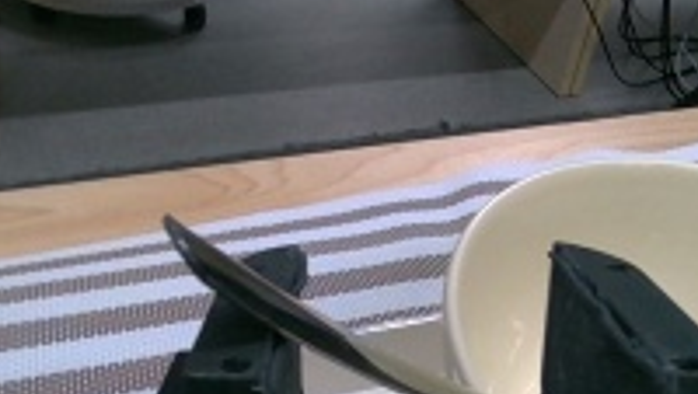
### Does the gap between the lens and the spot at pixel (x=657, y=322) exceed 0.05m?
yes

